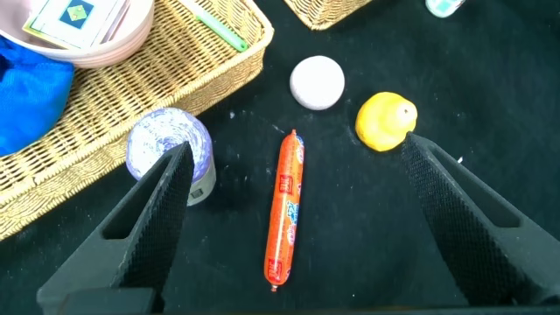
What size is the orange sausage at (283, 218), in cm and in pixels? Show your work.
Real size: about 18.0 cm
Opposite edges: (274, 291), (295, 129)
Apparent size = sqrt((295 - 274)^2 + (291 - 129)^2) = 163 px
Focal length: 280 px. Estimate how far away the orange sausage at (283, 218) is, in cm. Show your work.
Depth = focal length * real size / apparent size = 280 * 18.0 / 163 = 30.9 cm
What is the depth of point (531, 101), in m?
0.456
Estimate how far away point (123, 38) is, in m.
0.273
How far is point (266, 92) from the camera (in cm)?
36.7
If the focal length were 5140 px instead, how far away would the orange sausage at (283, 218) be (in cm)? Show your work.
Depth = focal length * real size / apparent size = 5140 * 18.0 / 163 = 567.6 cm
